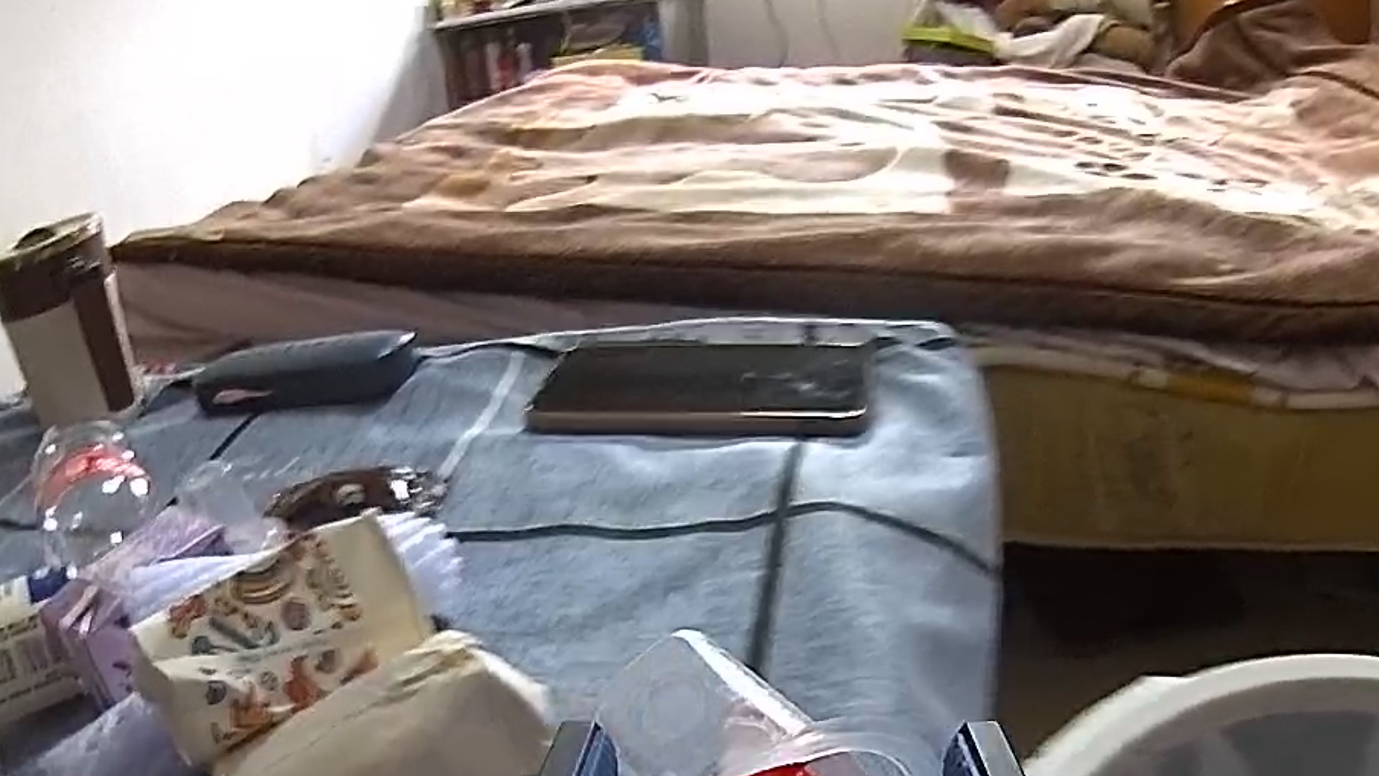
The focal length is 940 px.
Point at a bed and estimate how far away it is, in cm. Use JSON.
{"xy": [947, 194], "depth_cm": 93.6}
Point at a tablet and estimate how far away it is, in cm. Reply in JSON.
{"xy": [710, 392], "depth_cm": 42.6}
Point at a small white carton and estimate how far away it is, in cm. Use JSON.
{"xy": [9, 666], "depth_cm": 24.9}
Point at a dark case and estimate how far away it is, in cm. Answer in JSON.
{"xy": [307, 369], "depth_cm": 46.4}
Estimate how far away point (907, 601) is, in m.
0.29
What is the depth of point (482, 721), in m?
0.23
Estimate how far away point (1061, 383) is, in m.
0.73
